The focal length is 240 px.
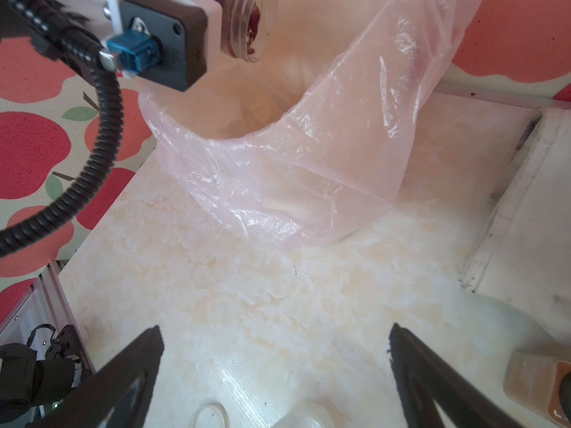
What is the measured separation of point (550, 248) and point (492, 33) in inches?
11.37

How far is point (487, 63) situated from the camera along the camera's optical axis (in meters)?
0.371

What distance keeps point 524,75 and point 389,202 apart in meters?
0.387

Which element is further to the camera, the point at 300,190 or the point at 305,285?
the point at 305,285

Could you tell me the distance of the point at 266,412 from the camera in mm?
317

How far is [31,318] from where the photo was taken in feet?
1.787

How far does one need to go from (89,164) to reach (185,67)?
55mm

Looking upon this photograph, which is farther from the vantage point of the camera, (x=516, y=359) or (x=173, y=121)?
(x=516, y=359)

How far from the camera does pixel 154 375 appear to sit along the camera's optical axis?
3.60 inches

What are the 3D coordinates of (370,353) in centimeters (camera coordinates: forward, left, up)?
(30.4, -10.3, -15.9)

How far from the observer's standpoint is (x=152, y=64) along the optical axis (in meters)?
0.090

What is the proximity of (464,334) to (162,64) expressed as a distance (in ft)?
1.188

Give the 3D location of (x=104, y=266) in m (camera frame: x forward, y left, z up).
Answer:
(0.525, 0.413, -0.110)

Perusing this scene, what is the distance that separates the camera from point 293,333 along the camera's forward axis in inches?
13.42

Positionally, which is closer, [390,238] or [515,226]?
[515,226]

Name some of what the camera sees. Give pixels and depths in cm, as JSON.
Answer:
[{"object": "plastic liner", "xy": [301, 177], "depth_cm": 13.8}, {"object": "amber jar", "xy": [537, 385], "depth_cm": 20.9}]

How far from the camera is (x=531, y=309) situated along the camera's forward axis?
238 millimetres

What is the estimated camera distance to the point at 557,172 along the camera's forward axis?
0.241m
